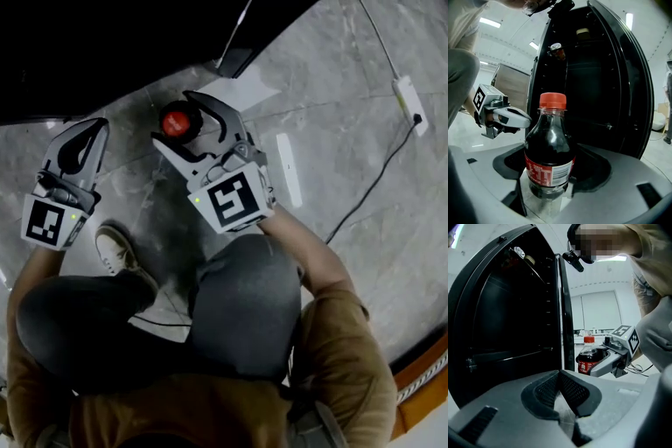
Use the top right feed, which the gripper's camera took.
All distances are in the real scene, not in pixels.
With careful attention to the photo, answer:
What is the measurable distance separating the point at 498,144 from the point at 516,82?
2.518ft

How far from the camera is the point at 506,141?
38.1 cm

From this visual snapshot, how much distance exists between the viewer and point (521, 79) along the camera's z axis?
0.77 m

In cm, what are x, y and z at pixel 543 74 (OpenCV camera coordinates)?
(-8.3, -19.5, 31.4)

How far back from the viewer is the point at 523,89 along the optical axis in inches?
33.05

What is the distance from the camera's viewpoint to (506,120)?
0.12 metres

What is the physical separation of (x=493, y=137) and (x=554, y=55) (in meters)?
0.49

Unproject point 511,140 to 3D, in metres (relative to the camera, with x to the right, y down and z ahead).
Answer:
(-0.370, 0.225, 0.408)

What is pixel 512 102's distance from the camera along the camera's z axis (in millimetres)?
737

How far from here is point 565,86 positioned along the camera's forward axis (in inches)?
20.77

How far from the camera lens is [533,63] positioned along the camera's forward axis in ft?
11.05

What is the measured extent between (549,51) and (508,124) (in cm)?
42.0

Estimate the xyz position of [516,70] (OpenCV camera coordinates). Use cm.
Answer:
(-56.4, -54.8, 67.1)

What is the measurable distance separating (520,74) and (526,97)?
33.5 cm

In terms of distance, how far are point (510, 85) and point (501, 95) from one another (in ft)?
2.46

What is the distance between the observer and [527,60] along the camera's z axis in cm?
299.0

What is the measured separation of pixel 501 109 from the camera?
0.12m
